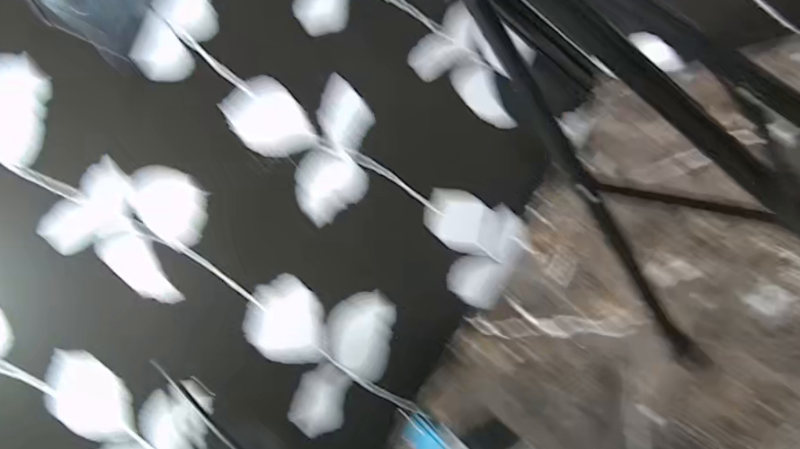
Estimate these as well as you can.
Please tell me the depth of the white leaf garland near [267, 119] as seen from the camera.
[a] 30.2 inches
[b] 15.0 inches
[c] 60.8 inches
a
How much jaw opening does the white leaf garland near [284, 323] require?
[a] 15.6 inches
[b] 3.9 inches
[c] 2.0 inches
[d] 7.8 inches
b
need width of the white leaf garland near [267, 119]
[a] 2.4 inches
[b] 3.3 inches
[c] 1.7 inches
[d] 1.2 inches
b
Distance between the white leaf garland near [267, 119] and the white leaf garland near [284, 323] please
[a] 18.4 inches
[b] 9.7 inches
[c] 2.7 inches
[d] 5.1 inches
b
